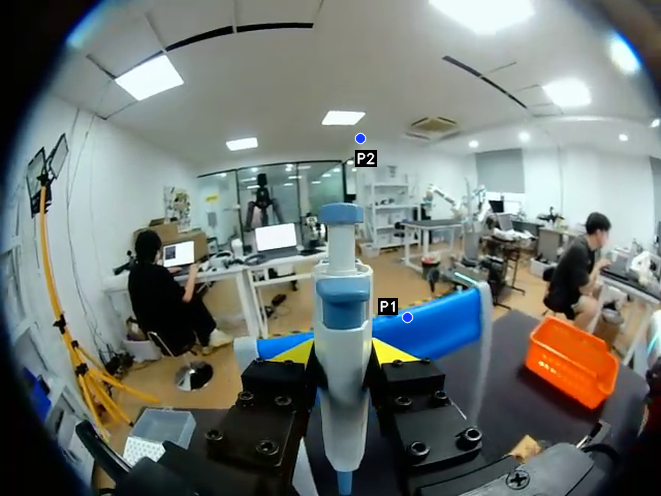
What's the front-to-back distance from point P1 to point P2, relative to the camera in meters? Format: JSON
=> {"value_m": 4.1}
